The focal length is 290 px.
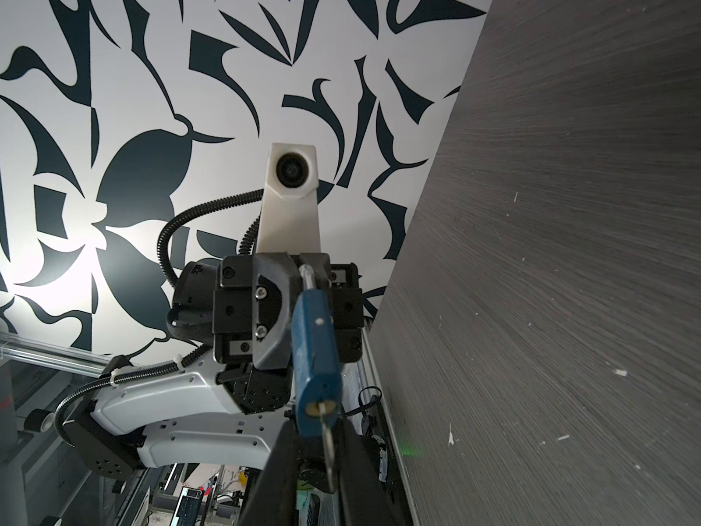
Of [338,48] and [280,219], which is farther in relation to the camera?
[338,48]

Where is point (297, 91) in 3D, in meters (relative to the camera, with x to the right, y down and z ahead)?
(-0.102, -0.297, 0.540)

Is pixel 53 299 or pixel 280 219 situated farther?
pixel 53 299

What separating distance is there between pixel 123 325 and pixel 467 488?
0.75 metres

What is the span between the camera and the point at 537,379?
0.25m

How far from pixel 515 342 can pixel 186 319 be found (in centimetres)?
29.2

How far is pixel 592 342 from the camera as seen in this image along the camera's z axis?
219 mm

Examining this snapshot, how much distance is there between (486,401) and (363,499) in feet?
0.89

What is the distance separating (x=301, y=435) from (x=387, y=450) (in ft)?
1.30

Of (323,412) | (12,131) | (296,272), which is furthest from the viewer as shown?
(12,131)

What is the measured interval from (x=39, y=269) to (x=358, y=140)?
74.2 cm

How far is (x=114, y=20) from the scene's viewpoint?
459mm

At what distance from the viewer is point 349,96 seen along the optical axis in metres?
0.56

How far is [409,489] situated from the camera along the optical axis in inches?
14.58

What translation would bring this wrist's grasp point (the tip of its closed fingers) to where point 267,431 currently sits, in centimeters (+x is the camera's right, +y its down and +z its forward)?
(-10.0, 15.9, 28.9)

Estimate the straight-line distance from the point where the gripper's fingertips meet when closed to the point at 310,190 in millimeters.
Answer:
145

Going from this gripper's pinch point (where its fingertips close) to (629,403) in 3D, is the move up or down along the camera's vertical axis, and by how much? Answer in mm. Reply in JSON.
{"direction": "down", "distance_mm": 25}

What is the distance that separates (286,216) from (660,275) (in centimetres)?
22.8

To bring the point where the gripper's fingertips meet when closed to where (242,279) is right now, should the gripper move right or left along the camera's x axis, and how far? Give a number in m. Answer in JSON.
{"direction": "left", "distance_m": 0.059}

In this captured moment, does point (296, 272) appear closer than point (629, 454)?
Yes

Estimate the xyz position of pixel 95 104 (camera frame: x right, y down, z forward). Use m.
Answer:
(-0.470, -0.274, 0.492)

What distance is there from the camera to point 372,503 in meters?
0.06

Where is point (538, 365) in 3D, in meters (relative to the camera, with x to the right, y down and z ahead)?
(0.147, 0.077, 0.252)

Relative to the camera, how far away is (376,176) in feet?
2.01

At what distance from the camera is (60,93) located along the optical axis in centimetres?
47.9

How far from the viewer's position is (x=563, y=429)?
0.729 feet

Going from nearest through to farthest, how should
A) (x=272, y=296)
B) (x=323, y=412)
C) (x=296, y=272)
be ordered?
(x=323, y=412) → (x=296, y=272) → (x=272, y=296)
